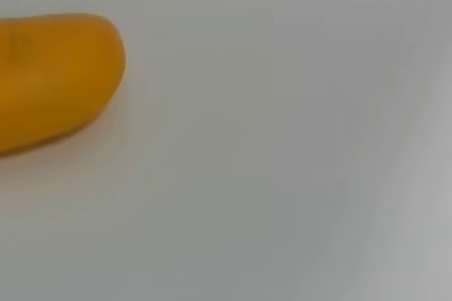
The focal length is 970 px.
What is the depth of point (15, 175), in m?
0.497
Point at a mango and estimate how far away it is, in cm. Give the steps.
Position in the image: (0, 86)
Edge pixels: (2, 20), (12, 152)
Apparent size = √((12 − 2)² + (152 − 20)²) = 132 px
Actual size ≈ 6.7 cm
Distance = focal length × actual size ÷ apparent size = 970 × 6.7 ÷ 132 = 49.2 cm
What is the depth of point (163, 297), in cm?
44.9
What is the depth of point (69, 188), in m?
0.491
